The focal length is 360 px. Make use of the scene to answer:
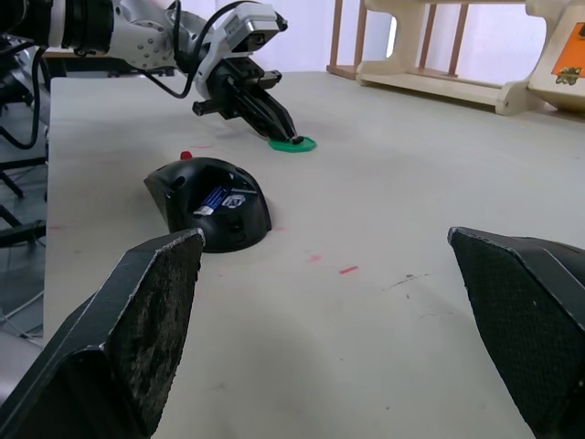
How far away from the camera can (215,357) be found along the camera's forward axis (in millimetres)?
129

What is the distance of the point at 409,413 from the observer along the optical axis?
0.372 ft

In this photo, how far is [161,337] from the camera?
2.80 inches

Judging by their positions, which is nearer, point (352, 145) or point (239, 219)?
point (239, 219)

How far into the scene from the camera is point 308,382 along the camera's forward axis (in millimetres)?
123

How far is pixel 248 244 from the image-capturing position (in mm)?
200

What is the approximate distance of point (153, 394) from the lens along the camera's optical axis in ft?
0.221

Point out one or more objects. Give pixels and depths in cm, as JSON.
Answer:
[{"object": "battery", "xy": [212, 198], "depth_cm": 20.9}]

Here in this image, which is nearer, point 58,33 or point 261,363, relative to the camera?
point 261,363

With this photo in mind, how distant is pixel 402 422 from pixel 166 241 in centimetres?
9.0

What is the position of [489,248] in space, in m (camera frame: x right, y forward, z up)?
(0.045, 0.082, -0.007)

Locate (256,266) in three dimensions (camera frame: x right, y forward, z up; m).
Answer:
(-0.019, 0.183, -0.025)

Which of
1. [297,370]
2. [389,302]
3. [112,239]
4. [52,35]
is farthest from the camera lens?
[52,35]

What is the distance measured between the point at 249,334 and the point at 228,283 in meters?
0.036

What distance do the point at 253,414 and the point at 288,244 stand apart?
0.343ft

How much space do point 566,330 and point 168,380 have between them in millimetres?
75

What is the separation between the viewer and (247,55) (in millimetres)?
370

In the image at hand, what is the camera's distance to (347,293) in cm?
16.7
